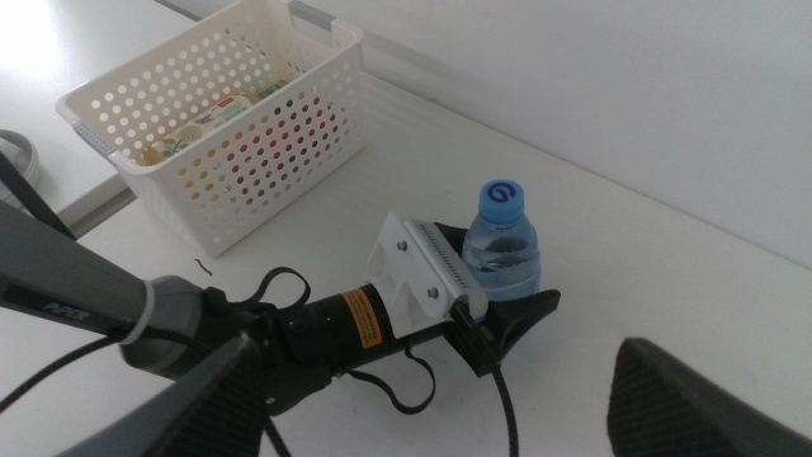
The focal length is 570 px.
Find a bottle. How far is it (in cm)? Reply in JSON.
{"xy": [500, 246], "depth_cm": 42.7}
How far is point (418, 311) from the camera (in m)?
0.410
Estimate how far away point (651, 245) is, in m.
0.591
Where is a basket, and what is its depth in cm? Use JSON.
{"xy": [223, 184], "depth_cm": 55.3}
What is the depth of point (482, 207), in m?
0.410
